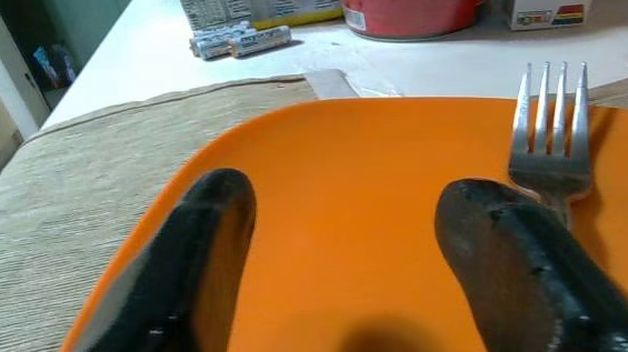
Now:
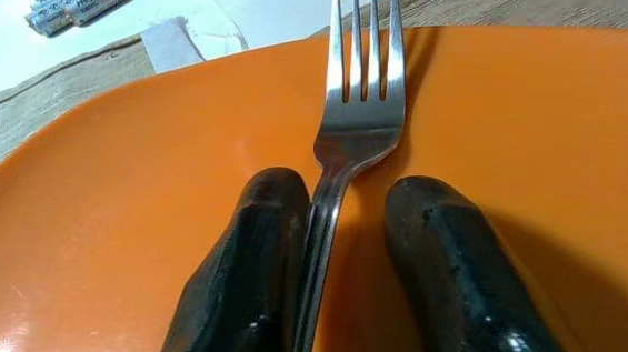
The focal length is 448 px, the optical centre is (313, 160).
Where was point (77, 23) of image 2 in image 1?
[234, 55]
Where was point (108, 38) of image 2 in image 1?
[268, 72]
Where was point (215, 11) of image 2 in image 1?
[373, 72]
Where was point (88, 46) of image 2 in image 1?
[250, 74]
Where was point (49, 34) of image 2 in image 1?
[206, 58]
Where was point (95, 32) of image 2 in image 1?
[251, 65]
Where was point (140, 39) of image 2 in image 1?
[304, 78]
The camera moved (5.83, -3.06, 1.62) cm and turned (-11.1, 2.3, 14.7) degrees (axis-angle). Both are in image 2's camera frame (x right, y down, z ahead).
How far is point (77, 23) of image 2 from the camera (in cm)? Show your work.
Same point in image 1: (234, 55)
Lens distortion: small
Without the rotation = (234, 55) rotated by (11.1, -2.3, -14.7) degrees = (172, -14)
Parallax in x = 172 - 77 = 95 px
Pixels from centre = 172 - 313 = -141 px
Depth = (focal length · move right - pixels from centre · move ahead) / parallax = (448 · 5.83 - (-141) · 1.62) / 95 = (2611.84 - (-228.42)) / 95 = 2840.26 / 95 = 29.9 cm
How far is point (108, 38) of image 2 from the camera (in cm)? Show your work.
Same point in image 1: (268, 72)
Lens distortion: small
Without the rotation = (268, 72) rotated by (11.1, -2.3, -14.7) degrees = (213, -5)
Parallax in x = 213 - 108 = 105 px
Pixels from centre = 213 - 313 = -100 px
Depth = (focal length · move right - pixels from centre · move ahead) / parallax = (448 · 5.83 - (-100) · 1.62) / 105 = (2611.84 - (-162)) / 105 = 2773.84 / 105 = 26.4 cm
